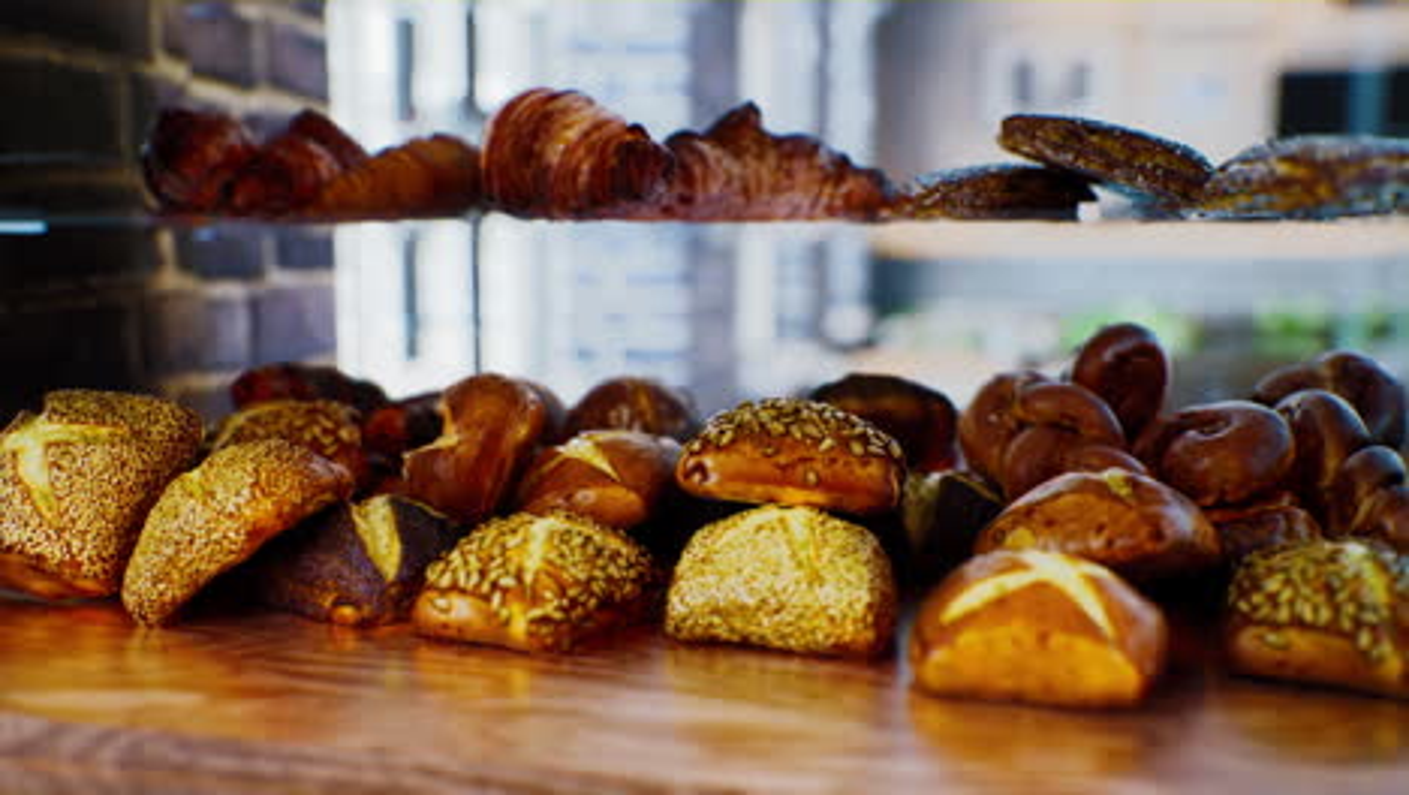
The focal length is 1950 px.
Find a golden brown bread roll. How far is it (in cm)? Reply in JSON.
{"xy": [1037, 633], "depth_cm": 75.9}
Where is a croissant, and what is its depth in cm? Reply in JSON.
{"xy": [763, 176], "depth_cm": 101.9}
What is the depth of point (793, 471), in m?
0.845
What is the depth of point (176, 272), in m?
1.144
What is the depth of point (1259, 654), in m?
0.787
